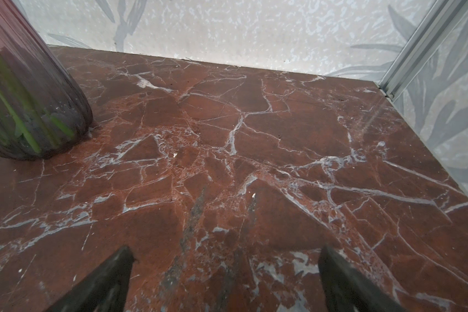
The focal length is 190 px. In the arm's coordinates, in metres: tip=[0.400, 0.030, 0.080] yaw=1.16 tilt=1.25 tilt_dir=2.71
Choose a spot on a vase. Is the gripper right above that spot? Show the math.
Vase: pixel (28, 111)
Going straight down, the gripper lands at: (219, 286)
Gap right in the picture ≈ -0.192 m
Gap up in the picture ≈ 0.117 m
Picture right, in the arm's axes = (cos(yaw), sin(yaw)) = (cos(1.16), sin(1.16)) = (0.399, 0.917)
Picture up, in the arm's axes = (-sin(yaw), cos(yaw)) = (-0.917, 0.399)
Move = gap right * picture right + gap up * picture up = -0.192 * (0.399, 0.917) + 0.117 * (-0.917, 0.399) = (-0.184, -0.129) m
New position = tip + move = (0.400, 0.030) + (-0.184, -0.129) = (0.216, -0.099) m
Distance to move = sqrt((-0.184)^2 + (-0.129)^2) = 0.225 m
Lined up (within 0.02 m)? 0.225 >= 0.02, so no
